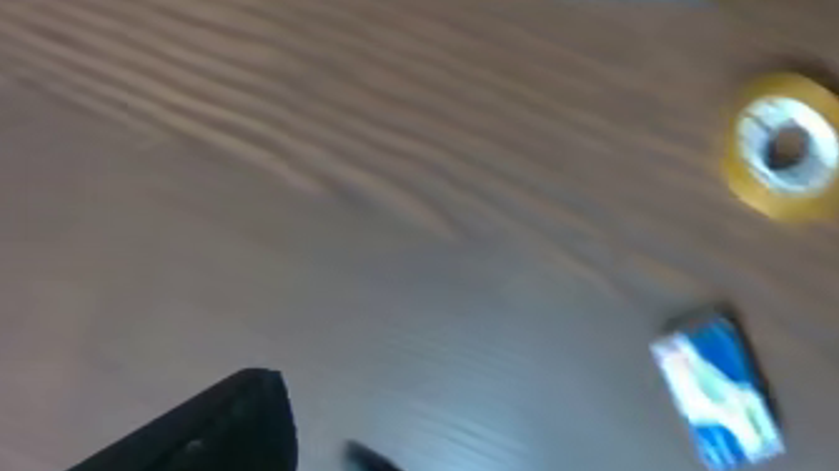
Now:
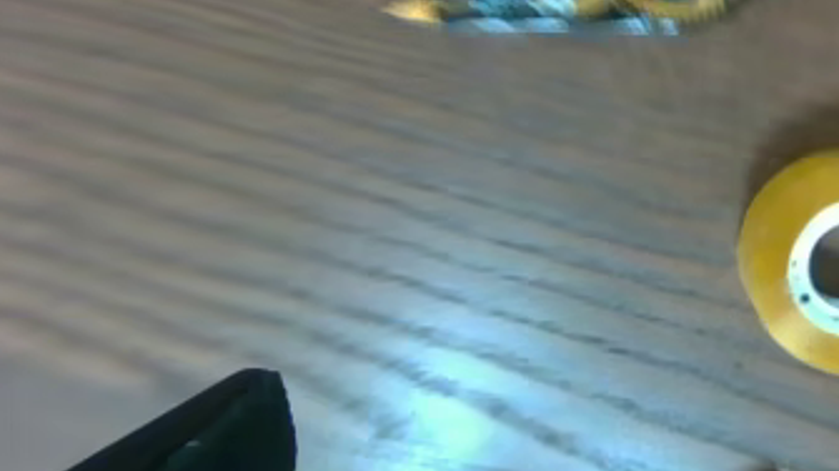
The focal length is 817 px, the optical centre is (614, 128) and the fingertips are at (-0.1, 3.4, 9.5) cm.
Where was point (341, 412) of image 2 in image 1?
[448, 224]
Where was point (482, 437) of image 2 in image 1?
[539, 252]
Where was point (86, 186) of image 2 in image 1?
[318, 64]
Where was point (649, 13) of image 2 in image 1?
out of view
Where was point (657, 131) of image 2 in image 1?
[675, 61]
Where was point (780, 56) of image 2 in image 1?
[756, 21]
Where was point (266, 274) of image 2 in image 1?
[420, 130]
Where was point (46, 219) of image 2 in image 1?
[289, 81]
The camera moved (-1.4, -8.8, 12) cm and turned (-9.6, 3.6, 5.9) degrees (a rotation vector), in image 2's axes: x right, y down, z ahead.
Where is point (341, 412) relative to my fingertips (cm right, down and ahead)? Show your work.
In image 1: (448, 224)
Lens distortion: small
Without the rotation = (448, 224) rotated by (9.6, -3.6, -5.9) degrees = (399, 107)
Parallax in y = 107 - 412 = -305 px
Pixels from centre = 107 - 128 = -21 px
Depth = (focal length * move down - pixels from centre * move ahead) / parallax = (817 * (-8.8) - (-21) * 12) / (-305) = (-7189.6 - (-252)) / (-305) = -6937.6 / (-305) = 22.7 cm
Right of the camera = (x - centre x) * depth / focal length = (341 - 614) * 22.7 / 817 = -7.6 cm
Down from the camera = (y - centre y) * depth / focal length = (412 - 128) * 22.7 / 817 = 7.9 cm
From the fingertips = (right, down, depth) - fingertips = (-7.6, 7.9, 22.7) - (-0.1, 3.4, 9.5) = (-7.5, 4.5, 13.2) cm
Between the fingers? no
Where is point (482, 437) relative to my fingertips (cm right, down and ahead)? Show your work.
In image 1: (539, 252)
Lens distortion: small
Without the rotation = (539, 252) rotated by (9.6, -3.6, -5.9) degrees = (494, 124)
Parallax in y = 124 - 437 = -313 px
Pixels from centre = 124 - 128 = -4 px
Depth = (focal length * move down - pixels from centre * move ahead) / parallax = (817 * (-8.8) - (-4) * 12) / (-313) = (-7189.6 - (-48)) / (-313) = -7141.6 / (-313) = 22.8 cm
Right of the camera = (x - centre x) * depth / focal length = (482 - 614) * 22.8 / 817 = -3.7 cm
Down from the camera = (y - centre y) * depth / focal length = (437 - 128) * 22.8 / 817 = 8.6 cm
From the fingertips = (right, down, depth) - fingertips = (-3.7, 8.6, 22.8) - (-0.1, 3.4, 9.5) = (-3.6, 5.2, 13.3) cm
Between the fingers? no
